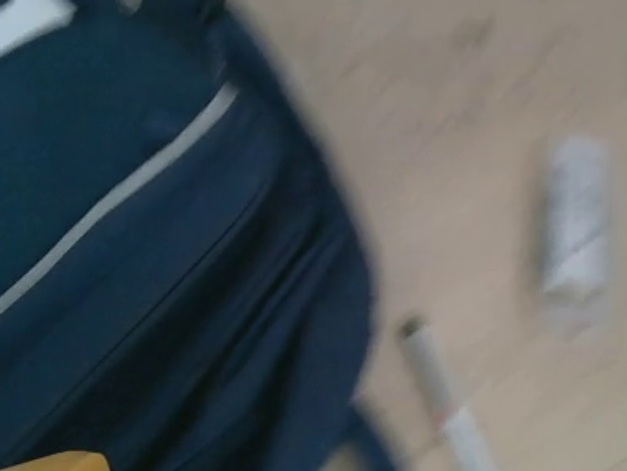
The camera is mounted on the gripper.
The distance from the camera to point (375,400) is 33 centimeters.
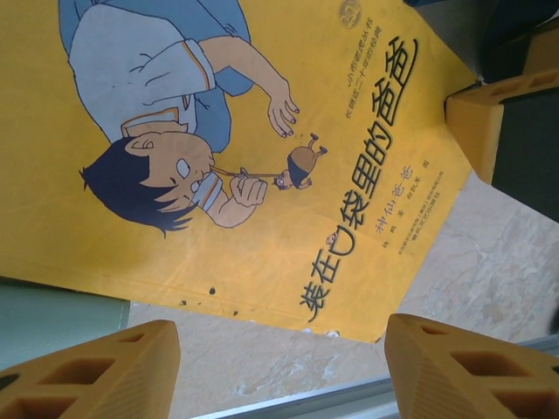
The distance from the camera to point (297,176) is 13 centimeters.
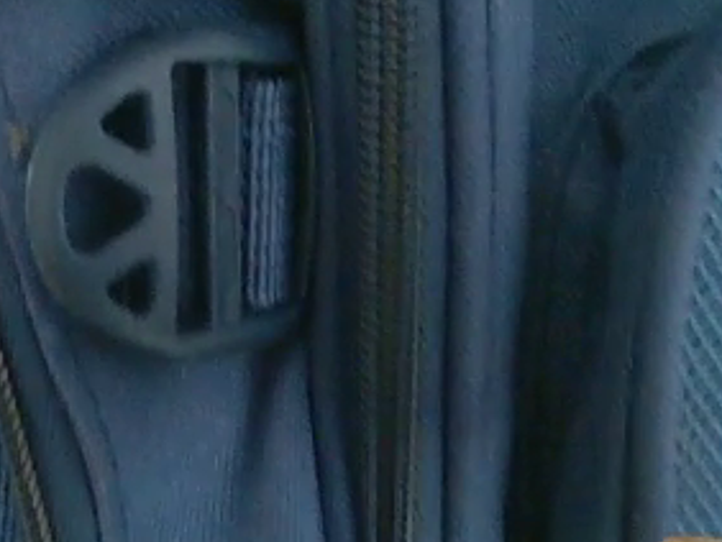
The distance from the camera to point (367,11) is 10 centimeters.
